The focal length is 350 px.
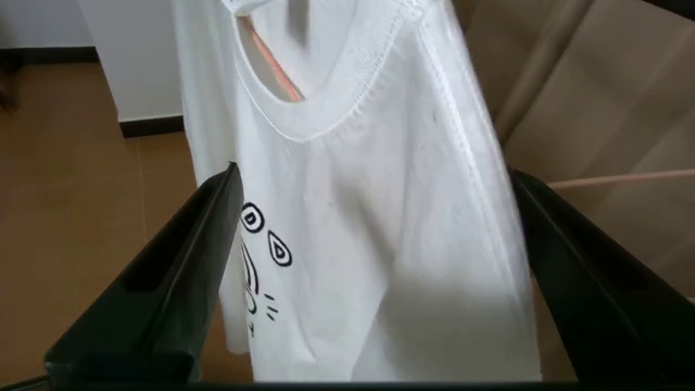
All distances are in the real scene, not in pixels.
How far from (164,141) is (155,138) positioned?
48 mm

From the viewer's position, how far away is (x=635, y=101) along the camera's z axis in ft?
1.56

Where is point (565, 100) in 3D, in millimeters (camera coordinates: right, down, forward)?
(347, -154, 551)

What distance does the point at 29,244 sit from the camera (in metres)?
1.23

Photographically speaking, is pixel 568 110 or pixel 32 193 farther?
pixel 32 193

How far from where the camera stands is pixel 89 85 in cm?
190.5

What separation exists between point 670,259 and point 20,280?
5.565 feet

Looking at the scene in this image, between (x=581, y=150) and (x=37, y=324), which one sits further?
(x=37, y=324)

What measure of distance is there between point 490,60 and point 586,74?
0.705 ft

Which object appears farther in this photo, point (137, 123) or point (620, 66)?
point (137, 123)

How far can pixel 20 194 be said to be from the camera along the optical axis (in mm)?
1362

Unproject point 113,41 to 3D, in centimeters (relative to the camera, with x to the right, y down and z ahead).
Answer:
(-94.1, -62.6, 138.1)

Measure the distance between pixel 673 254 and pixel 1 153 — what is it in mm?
2230

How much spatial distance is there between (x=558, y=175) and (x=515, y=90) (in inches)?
6.62

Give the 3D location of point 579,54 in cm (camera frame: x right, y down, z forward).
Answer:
(34.7, -21.3, 51.5)

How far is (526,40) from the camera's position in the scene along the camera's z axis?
2.045 ft

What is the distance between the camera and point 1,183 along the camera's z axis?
138.9 cm

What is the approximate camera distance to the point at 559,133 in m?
0.58

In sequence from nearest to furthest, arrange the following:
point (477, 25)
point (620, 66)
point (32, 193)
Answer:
point (620, 66), point (477, 25), point (32, 193)

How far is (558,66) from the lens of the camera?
21.17 inches

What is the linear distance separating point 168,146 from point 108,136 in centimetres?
29.5

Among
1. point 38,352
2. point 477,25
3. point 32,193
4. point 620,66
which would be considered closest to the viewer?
point 620,66

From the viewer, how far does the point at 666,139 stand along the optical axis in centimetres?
44.5
